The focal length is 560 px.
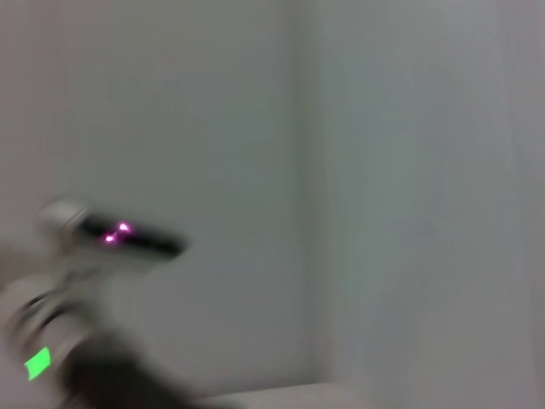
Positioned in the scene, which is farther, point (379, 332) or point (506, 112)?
point (379, 332)

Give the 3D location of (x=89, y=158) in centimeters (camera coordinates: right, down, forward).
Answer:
(-21.2, -5.4, 65.3)

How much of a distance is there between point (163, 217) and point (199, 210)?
4.9 cm

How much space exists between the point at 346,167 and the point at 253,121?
0.467 feet

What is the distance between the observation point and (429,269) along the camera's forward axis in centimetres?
60.3

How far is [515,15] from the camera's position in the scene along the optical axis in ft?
1.638

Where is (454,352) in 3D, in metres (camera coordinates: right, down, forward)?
(0.184, 0.150, 0.572)

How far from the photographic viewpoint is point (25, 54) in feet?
2.037

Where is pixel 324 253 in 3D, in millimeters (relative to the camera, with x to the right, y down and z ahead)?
(72, 68, 780)

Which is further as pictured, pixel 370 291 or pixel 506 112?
pixel 370 291

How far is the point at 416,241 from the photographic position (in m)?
0.620

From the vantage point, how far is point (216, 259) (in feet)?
2.395

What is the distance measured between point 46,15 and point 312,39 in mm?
351

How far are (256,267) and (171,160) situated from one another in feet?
0.607

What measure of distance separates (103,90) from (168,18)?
0.128 meters

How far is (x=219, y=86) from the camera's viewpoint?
73.8 cm

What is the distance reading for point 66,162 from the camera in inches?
25.21

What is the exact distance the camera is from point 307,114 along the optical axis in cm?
80.0

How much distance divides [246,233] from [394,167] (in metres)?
0.219

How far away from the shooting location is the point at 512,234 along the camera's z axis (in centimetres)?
50.6
